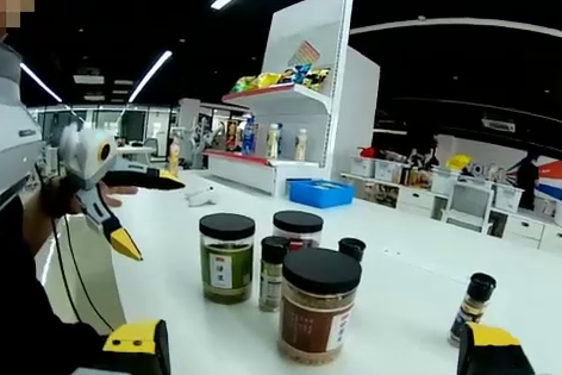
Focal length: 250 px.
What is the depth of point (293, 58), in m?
1.450
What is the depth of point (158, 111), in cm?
558.2
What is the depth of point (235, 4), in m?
2.307
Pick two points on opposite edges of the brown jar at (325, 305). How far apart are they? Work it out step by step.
True span ≈ 7.5 cm
Edges: (281, 303), (353, 307)
Apparent span = √((353 − 281)² + (307 − 303)²) = 72 px
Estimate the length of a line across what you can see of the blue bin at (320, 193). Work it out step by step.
True span ≈ 32.2 cm
Edges: (287, 191), (354, 196)
Apparent span = √((354 − 287)² + (196 − 191)²) = 67 px
